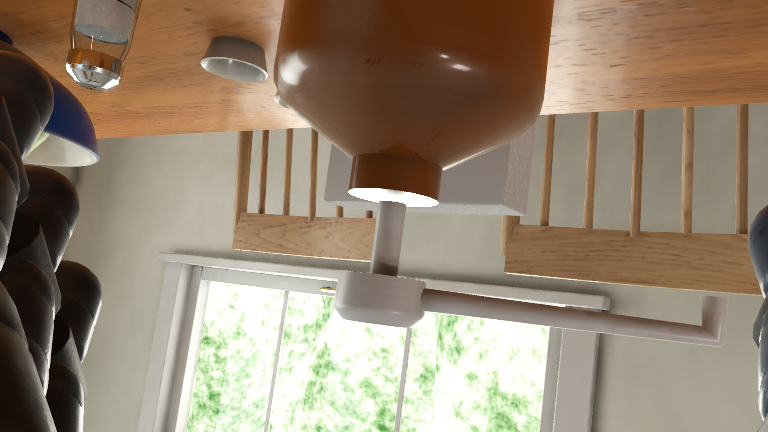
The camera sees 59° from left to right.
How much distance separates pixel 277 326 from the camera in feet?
23.46

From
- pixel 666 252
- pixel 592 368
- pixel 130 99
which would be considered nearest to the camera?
pixel 130 99

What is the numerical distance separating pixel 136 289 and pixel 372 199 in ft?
6.76

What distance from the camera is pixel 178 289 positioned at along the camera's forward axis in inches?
79.34

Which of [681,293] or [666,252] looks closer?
[666,252]

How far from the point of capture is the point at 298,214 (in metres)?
1.82

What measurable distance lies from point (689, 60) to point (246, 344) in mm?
6675

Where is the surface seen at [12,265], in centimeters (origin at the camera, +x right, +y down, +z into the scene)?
(-5.8, 0.8, 10.5)

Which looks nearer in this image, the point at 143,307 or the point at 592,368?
the point at 592,368

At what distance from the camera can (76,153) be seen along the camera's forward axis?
71.1 centimetres

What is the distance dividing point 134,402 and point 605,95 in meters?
1.87

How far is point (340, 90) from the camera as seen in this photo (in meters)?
0.21

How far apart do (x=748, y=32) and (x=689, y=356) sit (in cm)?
94.1

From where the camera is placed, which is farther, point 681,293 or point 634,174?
point 681,293

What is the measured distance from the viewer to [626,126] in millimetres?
1372

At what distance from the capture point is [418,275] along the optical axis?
62.12 inches

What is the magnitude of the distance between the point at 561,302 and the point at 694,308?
23.8 centimetres

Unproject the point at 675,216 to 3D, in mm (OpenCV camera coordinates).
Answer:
(553, 1, 1288)

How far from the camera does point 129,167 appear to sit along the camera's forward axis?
2.28m

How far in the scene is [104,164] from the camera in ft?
7.76

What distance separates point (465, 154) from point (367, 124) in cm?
3.8

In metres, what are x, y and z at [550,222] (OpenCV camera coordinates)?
(0.349, 0.014, 1.423)

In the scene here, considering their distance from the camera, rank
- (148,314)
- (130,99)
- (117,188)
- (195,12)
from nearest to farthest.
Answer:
(195,12) < (130,99) < (148,314) < (117,188)
